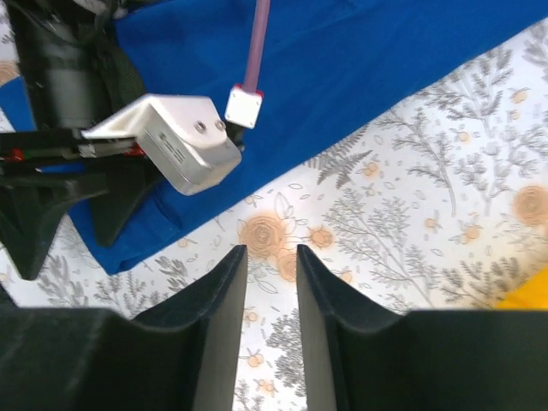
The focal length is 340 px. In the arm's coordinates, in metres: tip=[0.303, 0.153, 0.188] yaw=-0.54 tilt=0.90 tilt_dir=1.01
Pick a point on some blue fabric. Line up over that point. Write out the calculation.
Blue fabric: pixel (343, 59)
Going straight down, the gripper lands at: (269, 234)
Offset right in the image ≈ 0.069 m
Offset up in the image ≈ 0.164 m
Image right, in the arm's axes = (cos(yaw), sin(yaw)) = (cos(-0.54), sin(-0.54)) = (0.858, -0.514)
Image up, in the arm's axes = (-sin(yaw), cos(yaw)) = (0.514, 0.858)
Move = offset right × image right + offset up × image up = 0.069 × (0.858, -0.514) + 0.164 × (0.514, 0.858) = (0.143, 0.105) m
Target = tip + move = (0.303, 0.153) + (0.143, 0.105) = (0.446, 0.258) m
Length of the move = √(0.143² + 0.105²) = 0.177 m
Lined up already (within 0.02 m)? 0.177 ≥ 0.02, so no
